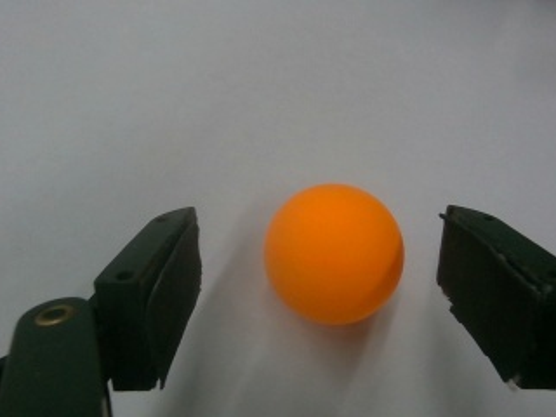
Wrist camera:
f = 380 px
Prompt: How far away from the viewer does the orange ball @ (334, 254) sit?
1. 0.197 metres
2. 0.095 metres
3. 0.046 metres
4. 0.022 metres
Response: 2

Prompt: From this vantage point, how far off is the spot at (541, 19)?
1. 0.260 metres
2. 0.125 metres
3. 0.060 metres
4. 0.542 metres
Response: 1

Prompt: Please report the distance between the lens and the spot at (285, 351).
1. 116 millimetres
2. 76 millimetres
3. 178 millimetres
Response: 1

